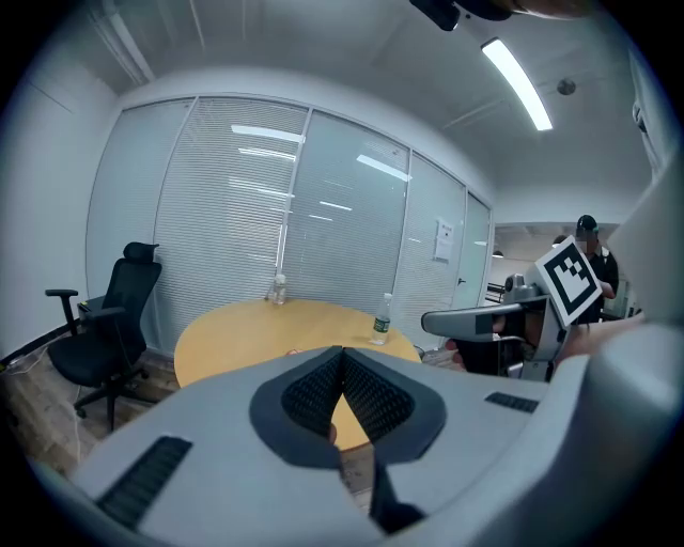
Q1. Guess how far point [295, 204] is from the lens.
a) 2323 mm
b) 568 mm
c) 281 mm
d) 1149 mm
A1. d

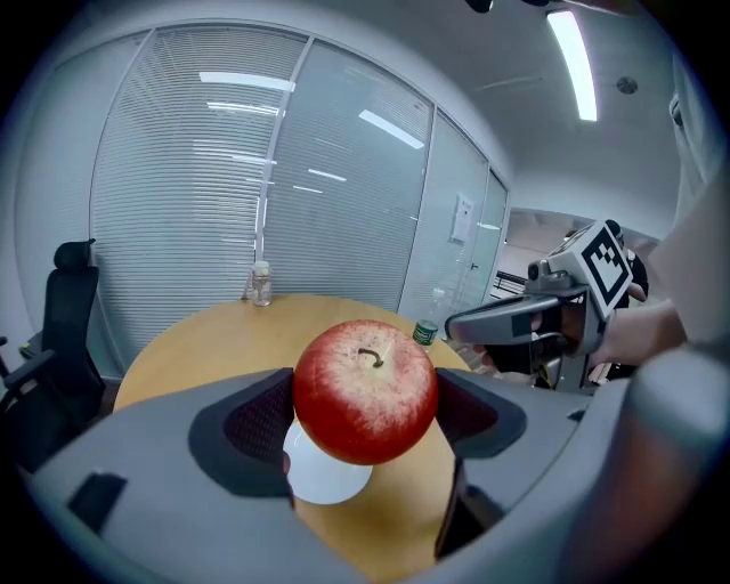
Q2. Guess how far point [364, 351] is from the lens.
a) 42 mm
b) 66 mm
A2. b

